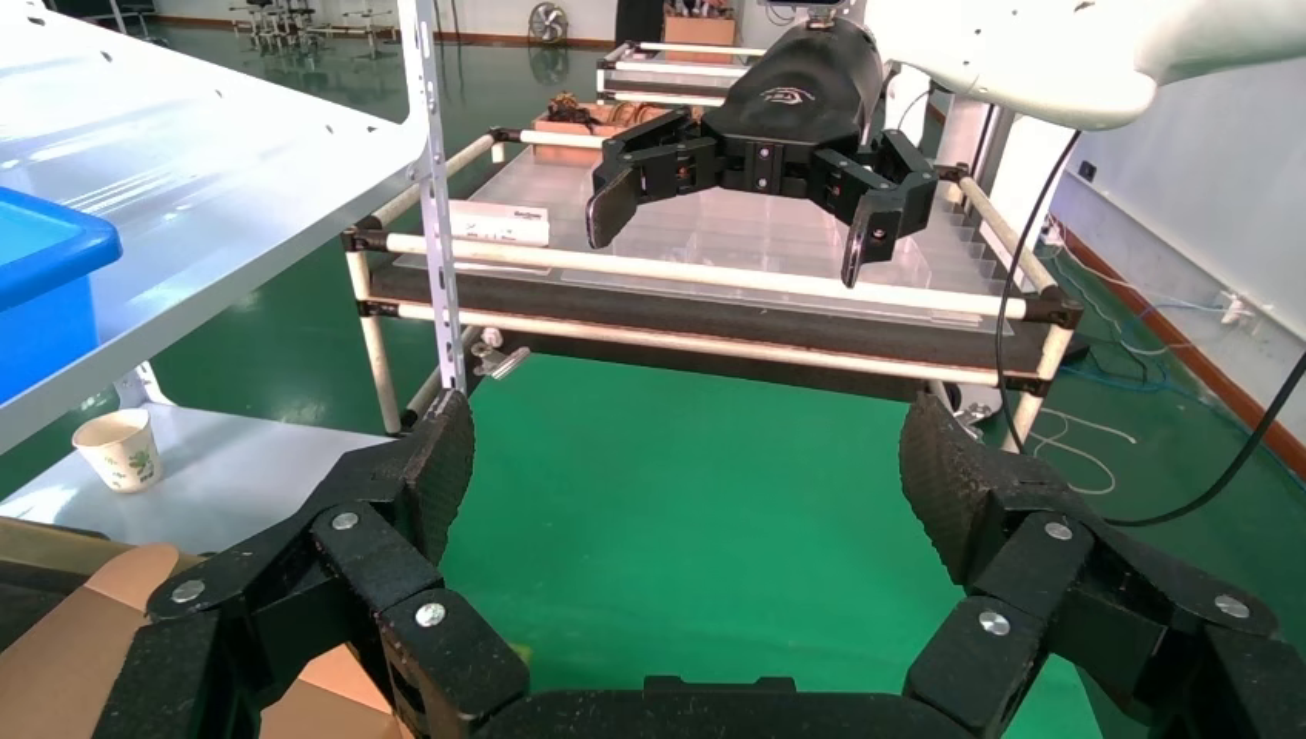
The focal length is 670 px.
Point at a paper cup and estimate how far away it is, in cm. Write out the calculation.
Pixel: (116, 438)
Endpoints: (107, 415), (126, 491)
Apparent size = sqrt((126 - 107)^2 + (491 - 415)^2) = 78 px
Real size: about 9.4 cm
Depth = focal length * real size / apparent size = 670 * 9.4 / 78 = 80.7 cm
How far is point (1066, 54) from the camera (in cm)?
46.8
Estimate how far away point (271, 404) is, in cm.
199.2
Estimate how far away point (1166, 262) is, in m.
2.34
